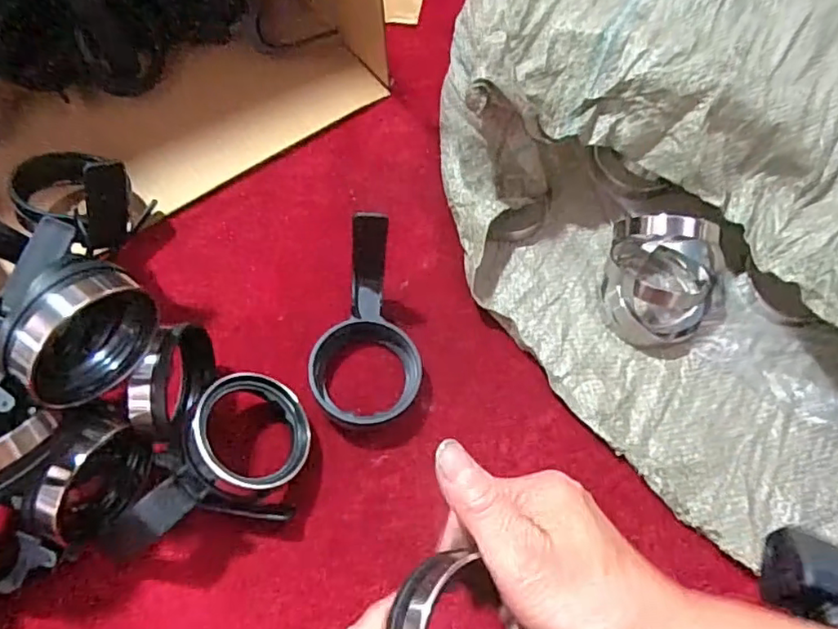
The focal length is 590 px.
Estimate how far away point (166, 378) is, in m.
0.349
